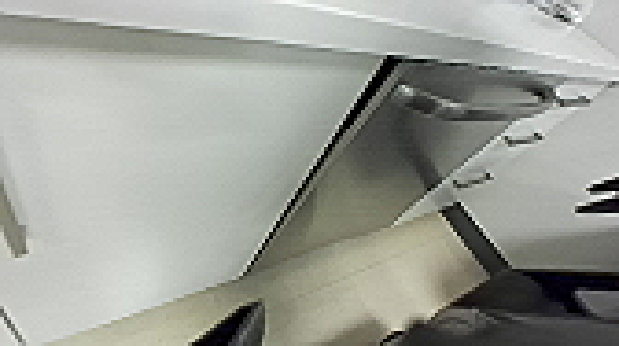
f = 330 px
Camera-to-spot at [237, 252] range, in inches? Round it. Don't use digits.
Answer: Thirty-one inches
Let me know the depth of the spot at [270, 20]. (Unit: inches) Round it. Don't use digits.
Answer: Eleven inches
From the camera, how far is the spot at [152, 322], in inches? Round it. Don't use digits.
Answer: Thirty-four inches
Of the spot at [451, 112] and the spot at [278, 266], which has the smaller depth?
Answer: The spot at [451, 112]
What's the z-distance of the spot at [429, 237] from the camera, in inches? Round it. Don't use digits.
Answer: Sixty inches
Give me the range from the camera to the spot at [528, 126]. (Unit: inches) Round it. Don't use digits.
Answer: Forty-one inches
